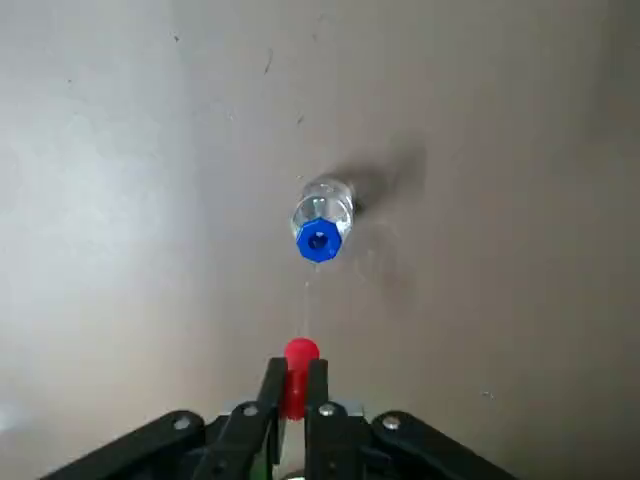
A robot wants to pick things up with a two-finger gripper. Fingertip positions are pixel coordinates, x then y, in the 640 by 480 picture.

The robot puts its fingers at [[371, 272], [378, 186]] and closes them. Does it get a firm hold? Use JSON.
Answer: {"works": false, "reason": "misses"}

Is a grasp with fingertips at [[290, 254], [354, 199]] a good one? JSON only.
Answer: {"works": true}

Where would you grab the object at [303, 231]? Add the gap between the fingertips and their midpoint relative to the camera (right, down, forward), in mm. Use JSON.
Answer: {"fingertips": [[288, 221], [356, 231]], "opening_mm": 59, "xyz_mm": [1, -13, 335]}

